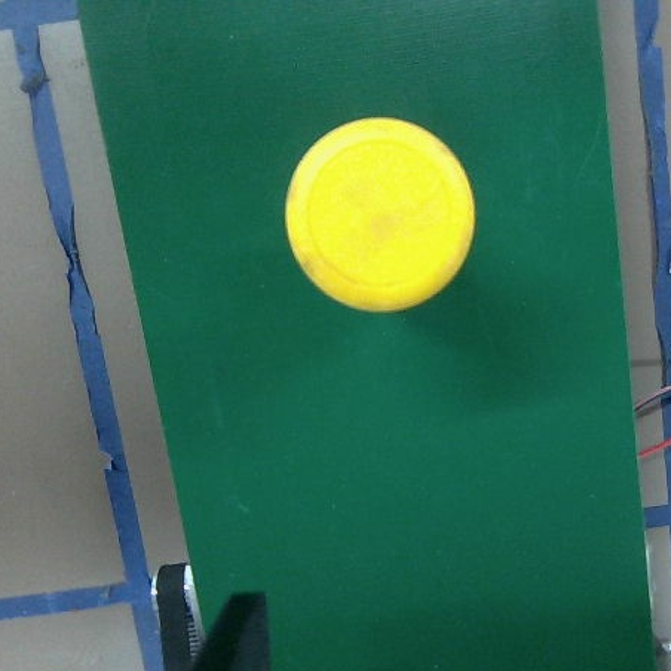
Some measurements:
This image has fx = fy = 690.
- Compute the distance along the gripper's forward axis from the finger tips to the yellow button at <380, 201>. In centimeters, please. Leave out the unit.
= 0.6
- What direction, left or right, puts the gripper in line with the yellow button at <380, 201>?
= left
